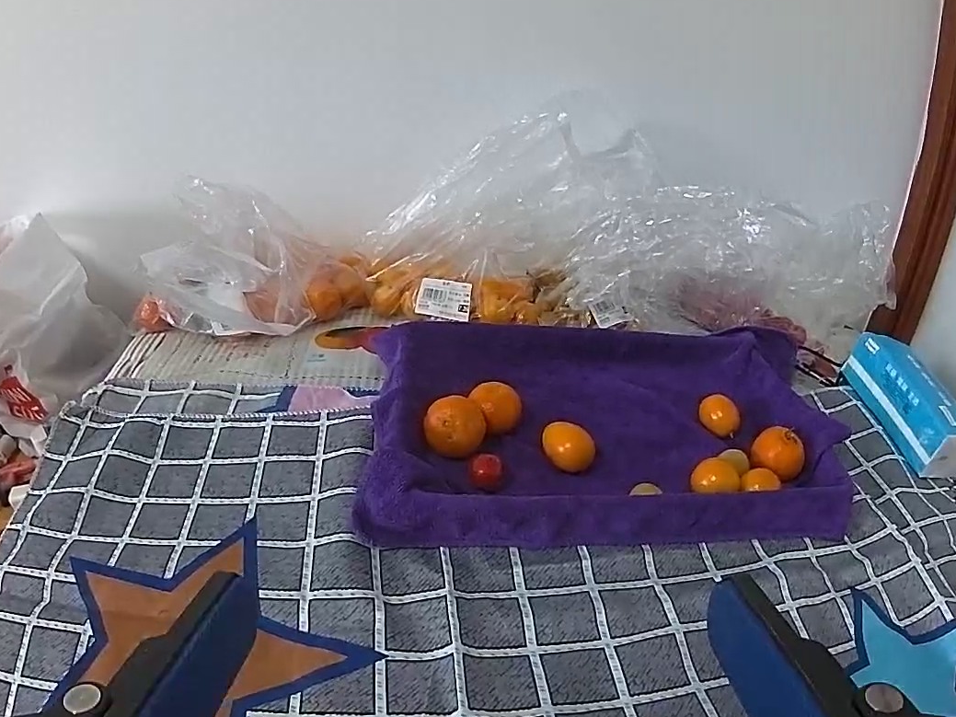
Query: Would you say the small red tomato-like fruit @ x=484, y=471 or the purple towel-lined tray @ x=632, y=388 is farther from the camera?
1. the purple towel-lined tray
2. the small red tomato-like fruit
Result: 1. the purple towel-lined tray
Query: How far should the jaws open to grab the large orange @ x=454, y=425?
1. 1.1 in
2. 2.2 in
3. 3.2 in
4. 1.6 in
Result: 4. 1.6 in
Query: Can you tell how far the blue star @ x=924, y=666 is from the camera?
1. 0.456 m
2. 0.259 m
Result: 2. 0.259 m
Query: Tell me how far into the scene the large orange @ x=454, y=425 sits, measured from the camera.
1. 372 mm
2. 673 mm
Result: 1. 372 mm
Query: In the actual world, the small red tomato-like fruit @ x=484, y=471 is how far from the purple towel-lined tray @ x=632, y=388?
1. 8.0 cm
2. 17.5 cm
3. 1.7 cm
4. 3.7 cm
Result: 2. 17.5 cm
